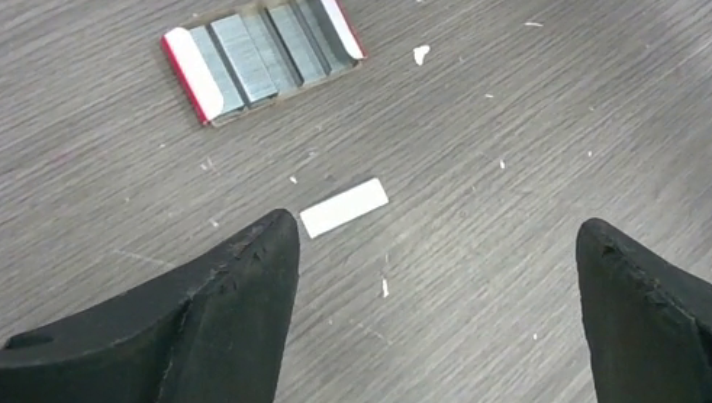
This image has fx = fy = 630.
### Estimate the distance from the camera to point (483, 168). Tell me briefly.
The camera sees point (483, 168) at a depth of 28.0 cm.

### Give me the range from the camera to point (290, 350). Tell me briefly.
The z-distance from the camera to point (290, 350) is 24.7 cm.

### Depth of point (313, 193) from the viewer? Tell me briefly.
The distance from the camera to point (313, 193) is 25.9 cm.

### Looking at this photo, what's the depth of point (705, 210)? Answer in a sentence.
The distance between the camera and point (705, 210) comes out to 30.7 cm.

### How much distance separates the camera from point (470, 65)? Answer in a sentence.
The estimated depth of point (470, 65) from the camera is 28.7 cm.

### Check whether point (664, 90) lies at a greater depth than point (493, 342). Return a boolean.
true

### What distance is there between point (664, 90) and point (483, 168)? Tell me briefly.
From point (664, 90) to point (483, 168) it is 12.1 cm.

### Point (705, 210) from point (470, 65), distance? Tell me briefly.
Point (705, 210) and point (470, 65) sit about 14.7 cm from each other.

